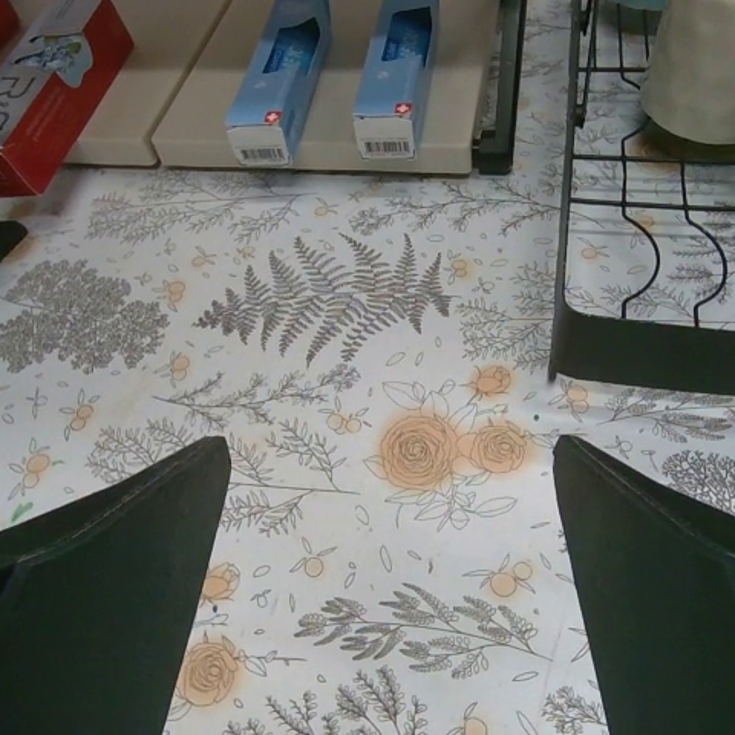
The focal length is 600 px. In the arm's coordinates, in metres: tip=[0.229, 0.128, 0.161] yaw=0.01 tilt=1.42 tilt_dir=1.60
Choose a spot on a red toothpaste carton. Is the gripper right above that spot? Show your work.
Red toothpaste carton: pixel (62, 68)
Going straight down, the gripper lands at: (433, 585)
Offset right in the picture: about -0.249 m
Offset up in the picture: about 0.342 m
Picture right, in the arm's axes = (cos(yaw), sin(yaw)) = (cos(0.01), sin(0.01)) = (1.000, 0.010)
Picture up, in the arm's axes = (-sin(yaw), cos(yaw)) = (-0.010, 1.000)
Move = offset right * picture right + offset up * picture up = -0.249 * (1.000, 0.010) + 0.342 * (-0.010, 1.000) = (-0.252, 0.340) m
Target = tip + move = (0.229, 0.128) + (-0.252, 0.340) = (-0.023, 0.468) m
Length of the move = sqrt((-0.252)^2 + 0.340^2) = 0.423 m
Lined up (within 0.02 m)? 0.423 >= 0.02, so no
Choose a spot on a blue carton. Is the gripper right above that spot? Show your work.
Blue carton: pixel (268, 111)
Going straight down, the gripper lands at: (433, 585)
Offset right in the picture: about -0.089 m
Offset up in the picture: about 0.268 m
Picture right, in the arm's axes = (cos(yaw), sin(yaw)) = (cos(0.01), sin(0.01)) = (1.000, 0.010)
Picture up, in the arm's axes = (-sin(yaw), cos(yaw)) = (-0.010, 1.000)
Move = offset right * picture right + offset up * picture up = -0.089 * (1.000, 0.010) + 0.268 * (-0.010, 1.000) = (-0.092, 0.267) m
Target = tip + move = (0.229, 0.128) + (-0.092, 0.267) = (0.137, 0.395) m
Length of the move = sqrt((-0.092)^2 + 0.267^2) = 0.282 m
Lined up (within 0.02 m)? 0.282 >= 0.02, so no
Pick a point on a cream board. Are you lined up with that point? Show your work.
Cream board: pixel (190, 137)
Going straight down, the gripper lands at: (433, 585)
Offset right in the picture: about -0.160 m
Offset up in the picture: about 0.300 m
Picture right, in the arm's axes = (cos(yaw), sin(yaw)) = (cos(0.01), sin(0.01)) = (1.000, 0.010)
Picture up, in the arm's axes = (-sin(yaw), cos(yaw)) = (-0.010, 1.000)
Move = offset right * picture right + offset up * picture up = -0.160 * (1.000, 0.010) + 0.300 * (-0.010, 1.000) = (-0.163, 0.298) m
Target = tip + move = (0.229, 0.128) + (-0.163, 0.298) = (0.066, 0.426) m
Length of the move = sqrt((-0.163)^2 + 0.298^2) = 0.340 m
Lined up (within 0.02 m)? 0.340 >= 0.02, so no
